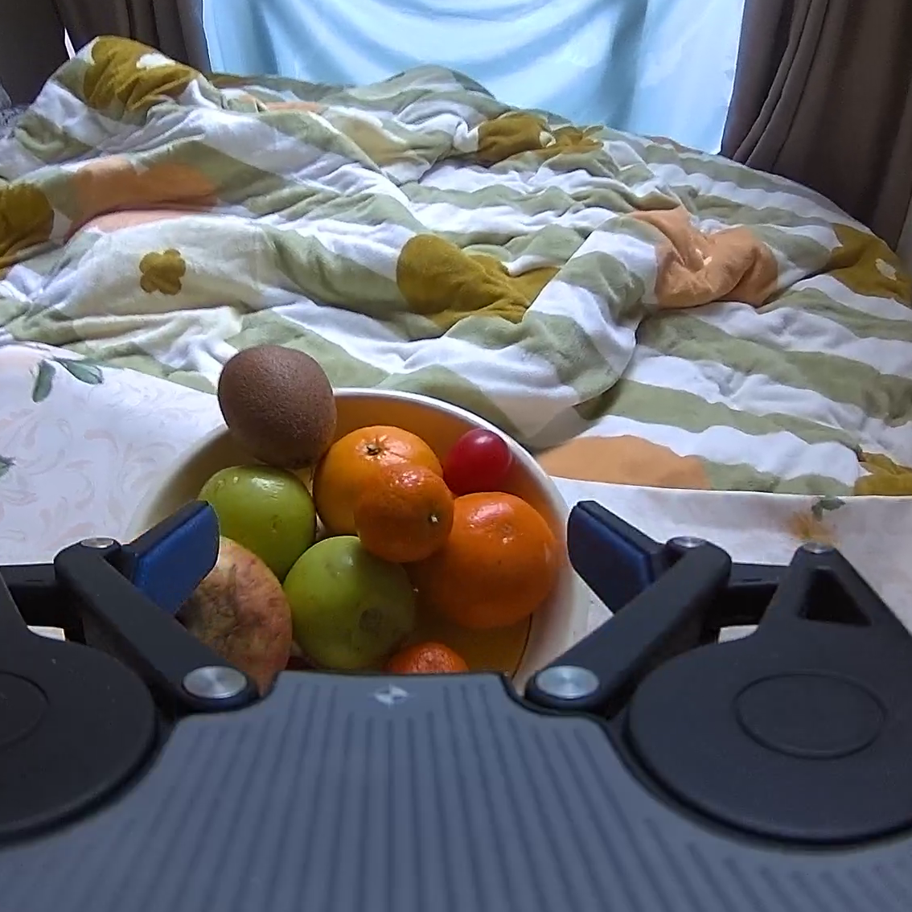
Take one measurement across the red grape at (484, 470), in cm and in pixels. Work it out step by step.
Actual size ≈ 2.8 cm
Edge pixels: (451, 448), (504, 483)
Size in pixels = √((504 − 451)² + (483 − 448)²) = 64 px
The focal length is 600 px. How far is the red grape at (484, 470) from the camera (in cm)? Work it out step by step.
Depth = focal length × actual size ÷ size in pixels = 600 × 2.8 ÷ 64 = 26.2 cm
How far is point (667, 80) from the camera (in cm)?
115.7
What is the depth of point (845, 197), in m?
0.98
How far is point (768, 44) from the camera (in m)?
0.89
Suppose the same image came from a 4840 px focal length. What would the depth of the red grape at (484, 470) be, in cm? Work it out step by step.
Depth = focal length × actual size ÷ size in pixels = 4840 × 2.8 ÷ 64 = 211.8 cm
